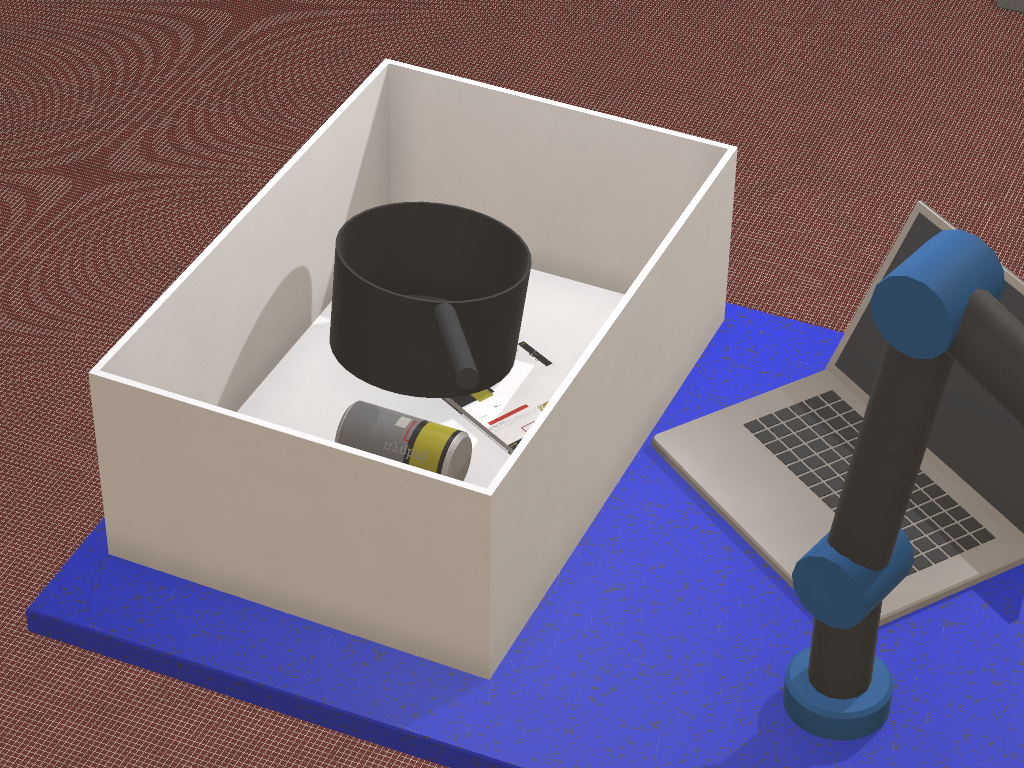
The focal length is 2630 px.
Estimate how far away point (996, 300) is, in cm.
202.0
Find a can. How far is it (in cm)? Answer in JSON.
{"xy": [406, 439], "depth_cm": 254.5}
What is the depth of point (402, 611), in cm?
237.6
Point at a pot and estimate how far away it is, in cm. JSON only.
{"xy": [428, 269], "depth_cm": 278.4}
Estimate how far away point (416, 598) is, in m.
2.36
